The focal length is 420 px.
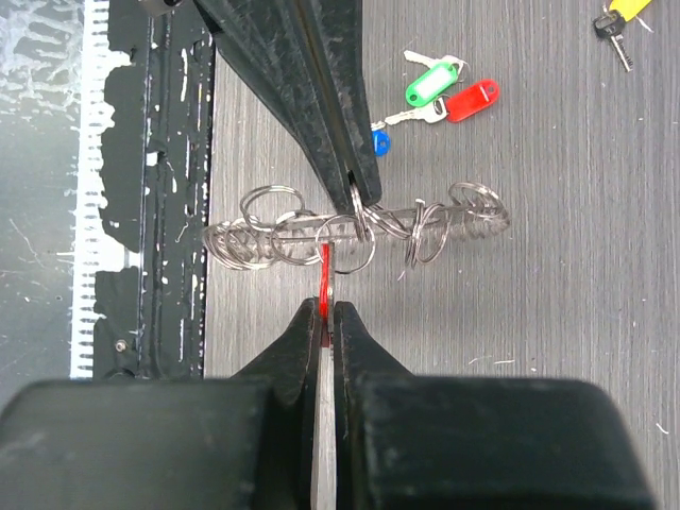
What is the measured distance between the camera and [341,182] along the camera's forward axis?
0.12 m

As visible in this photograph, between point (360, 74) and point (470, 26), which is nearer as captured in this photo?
point (360, 74)

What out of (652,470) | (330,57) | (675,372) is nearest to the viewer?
(652,470)

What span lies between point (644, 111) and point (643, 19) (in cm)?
7.8

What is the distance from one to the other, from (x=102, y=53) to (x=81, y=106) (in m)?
0.06

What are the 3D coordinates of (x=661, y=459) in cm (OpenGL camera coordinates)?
(26.8, -16.4, -33.9)

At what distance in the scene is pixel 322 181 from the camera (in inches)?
4.87

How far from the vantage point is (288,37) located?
9.8cm

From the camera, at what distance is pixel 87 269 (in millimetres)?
391

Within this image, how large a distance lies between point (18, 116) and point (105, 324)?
22.0 cm

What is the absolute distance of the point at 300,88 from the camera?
105 mm

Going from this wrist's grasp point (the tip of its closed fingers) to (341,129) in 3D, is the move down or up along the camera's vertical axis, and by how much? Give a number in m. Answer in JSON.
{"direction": "up", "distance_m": 0.053}

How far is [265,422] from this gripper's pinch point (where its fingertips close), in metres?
0.10

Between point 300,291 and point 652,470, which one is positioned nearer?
point 652,470

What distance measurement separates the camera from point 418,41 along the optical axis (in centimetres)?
36.9

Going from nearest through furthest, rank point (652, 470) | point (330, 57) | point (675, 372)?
point (652, 470), point (330, 57), point (675, 372)

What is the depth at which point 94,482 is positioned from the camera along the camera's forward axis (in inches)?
1.18

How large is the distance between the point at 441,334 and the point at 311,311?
256 millimetres

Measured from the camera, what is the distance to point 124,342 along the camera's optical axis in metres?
0.38

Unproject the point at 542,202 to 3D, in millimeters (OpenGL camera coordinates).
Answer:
(178, 49, -355)

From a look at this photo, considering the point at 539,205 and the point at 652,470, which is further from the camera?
the point at 539,205

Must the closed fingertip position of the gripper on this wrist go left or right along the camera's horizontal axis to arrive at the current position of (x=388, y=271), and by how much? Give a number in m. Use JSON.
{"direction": "right", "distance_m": 0.049}

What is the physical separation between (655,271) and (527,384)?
0.40 metres

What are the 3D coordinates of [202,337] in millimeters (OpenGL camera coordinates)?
(-121, -71, -382)

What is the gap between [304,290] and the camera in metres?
0.37

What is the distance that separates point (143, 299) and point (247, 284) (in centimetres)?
9.9

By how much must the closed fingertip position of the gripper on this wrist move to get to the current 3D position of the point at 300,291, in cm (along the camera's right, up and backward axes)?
(-2.8, -1.1, -22.4)
